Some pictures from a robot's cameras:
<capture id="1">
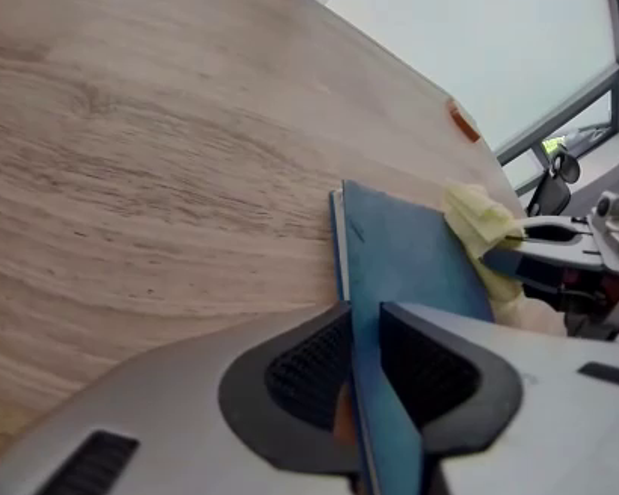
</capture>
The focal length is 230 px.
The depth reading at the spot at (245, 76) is six inches.
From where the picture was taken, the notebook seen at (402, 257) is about five inches away.
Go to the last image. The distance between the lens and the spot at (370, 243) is five inches.
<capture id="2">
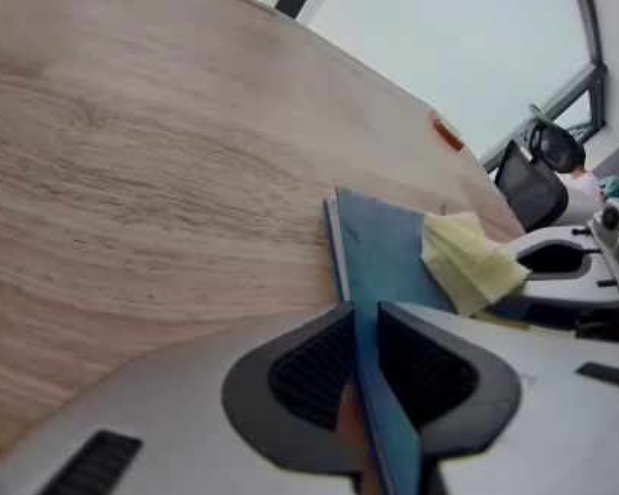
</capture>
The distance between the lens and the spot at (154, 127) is five inches.
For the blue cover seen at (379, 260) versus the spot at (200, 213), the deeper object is the blue cover seen at (379, 260).
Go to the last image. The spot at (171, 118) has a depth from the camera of five inches.
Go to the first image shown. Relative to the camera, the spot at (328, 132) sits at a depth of seven inches.
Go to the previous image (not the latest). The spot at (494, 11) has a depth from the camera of fifteen inches.
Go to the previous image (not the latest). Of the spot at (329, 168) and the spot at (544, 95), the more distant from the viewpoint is the spot at (544, 95).
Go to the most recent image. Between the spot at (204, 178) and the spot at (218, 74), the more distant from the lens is the spot at (218, 74).
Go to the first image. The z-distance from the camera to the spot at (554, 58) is eighteen inches.
